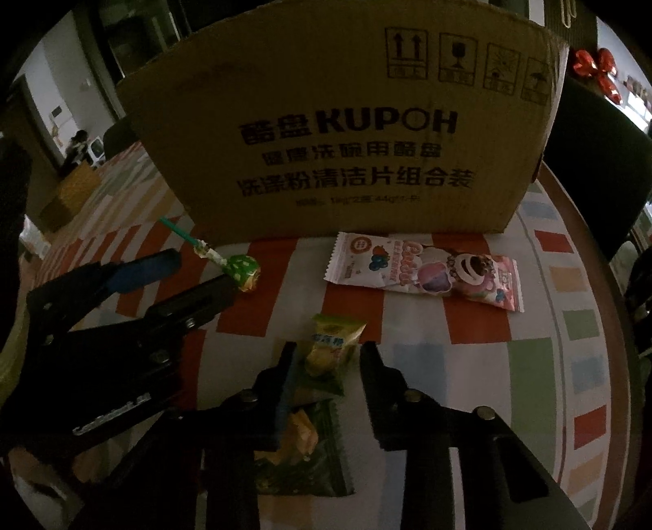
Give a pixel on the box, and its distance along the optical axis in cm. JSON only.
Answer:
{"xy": [346, 122], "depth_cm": 9.7}

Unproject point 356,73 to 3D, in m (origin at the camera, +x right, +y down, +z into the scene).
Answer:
(0.011, -0.083, 0.075)

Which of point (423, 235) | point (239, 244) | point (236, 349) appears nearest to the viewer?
point (236, 349)

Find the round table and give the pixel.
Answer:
[542, 367]

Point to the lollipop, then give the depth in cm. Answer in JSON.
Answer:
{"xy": [243, 271], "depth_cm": 14.7}

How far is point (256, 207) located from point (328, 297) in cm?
7.3

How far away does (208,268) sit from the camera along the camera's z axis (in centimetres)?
18.0

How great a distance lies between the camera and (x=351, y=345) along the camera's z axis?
123 mm

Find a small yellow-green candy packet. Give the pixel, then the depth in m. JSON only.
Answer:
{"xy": [332, 350], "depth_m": 0.118}

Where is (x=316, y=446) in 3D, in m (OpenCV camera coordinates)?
(-0.007, 0.080, 0.104)

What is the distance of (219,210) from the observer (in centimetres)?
15.2

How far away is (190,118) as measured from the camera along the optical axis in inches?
3.56

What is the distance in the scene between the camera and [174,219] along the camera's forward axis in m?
0.227

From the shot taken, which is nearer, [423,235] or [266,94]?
[266,94]

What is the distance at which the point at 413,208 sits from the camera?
14.3cm

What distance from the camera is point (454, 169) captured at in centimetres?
11.2

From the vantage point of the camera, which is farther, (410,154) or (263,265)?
(263,265)

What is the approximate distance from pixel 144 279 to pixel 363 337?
14.6cm

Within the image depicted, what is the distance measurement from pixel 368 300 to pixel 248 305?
0.077 metres

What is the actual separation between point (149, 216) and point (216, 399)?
245 millimetres

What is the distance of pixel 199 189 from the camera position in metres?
0.134
